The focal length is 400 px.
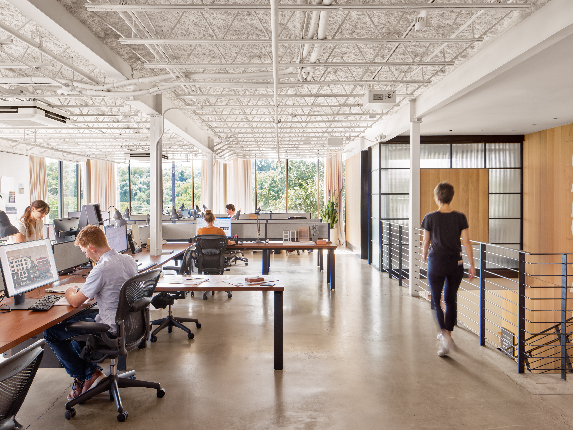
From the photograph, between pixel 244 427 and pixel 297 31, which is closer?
pixel 244 427

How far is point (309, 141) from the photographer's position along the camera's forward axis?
984 centimetres

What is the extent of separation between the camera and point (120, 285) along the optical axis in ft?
9.39

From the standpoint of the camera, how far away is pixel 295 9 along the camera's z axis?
3067 millimetres

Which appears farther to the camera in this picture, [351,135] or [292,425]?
[351,135]

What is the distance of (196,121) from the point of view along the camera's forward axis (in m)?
8.88

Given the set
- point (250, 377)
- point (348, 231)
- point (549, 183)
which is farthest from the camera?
point (348, 231)

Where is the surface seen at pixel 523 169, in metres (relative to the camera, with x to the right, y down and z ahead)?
(5.13, -0.98, 8.88)

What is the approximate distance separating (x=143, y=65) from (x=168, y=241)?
138 inches

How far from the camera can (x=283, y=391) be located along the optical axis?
3.11m

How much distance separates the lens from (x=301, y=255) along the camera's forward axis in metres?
10.6

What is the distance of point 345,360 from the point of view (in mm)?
3730

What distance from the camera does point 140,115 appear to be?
8280mm

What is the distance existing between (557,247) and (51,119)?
9194 millimetres

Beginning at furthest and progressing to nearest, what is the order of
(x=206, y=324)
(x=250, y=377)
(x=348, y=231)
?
(x=348, y=231) → (x=206, y=324) → (x=250, y=377)

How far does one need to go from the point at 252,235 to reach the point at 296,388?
4.53 meters

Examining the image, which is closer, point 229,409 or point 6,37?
point 229,409

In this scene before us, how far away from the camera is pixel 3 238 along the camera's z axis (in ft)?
14.6

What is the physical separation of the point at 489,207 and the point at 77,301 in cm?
853

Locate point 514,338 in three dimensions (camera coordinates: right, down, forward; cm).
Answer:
(211, 114, 384)

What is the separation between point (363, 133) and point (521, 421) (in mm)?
8074

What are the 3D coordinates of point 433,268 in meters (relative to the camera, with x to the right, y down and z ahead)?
(1.37, 0.50, 3.85)

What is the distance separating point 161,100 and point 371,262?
5906 millimetres
